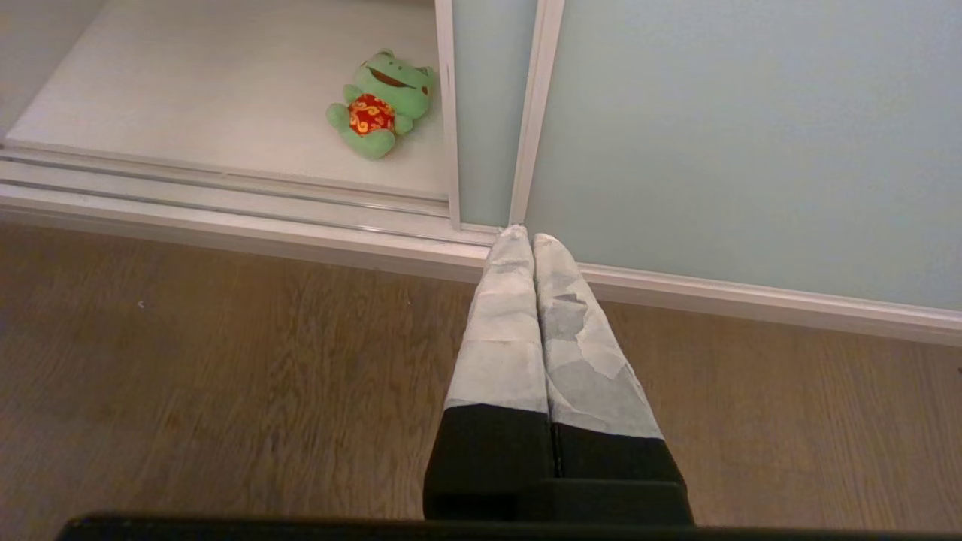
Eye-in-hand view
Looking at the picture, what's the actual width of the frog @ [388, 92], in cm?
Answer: Around 15.9 centimeters across.
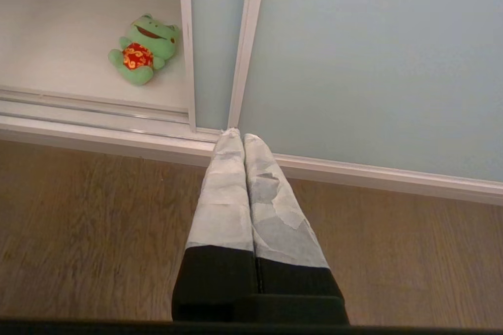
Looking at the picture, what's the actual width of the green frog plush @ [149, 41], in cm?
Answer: Around 15.8 centimeters across.
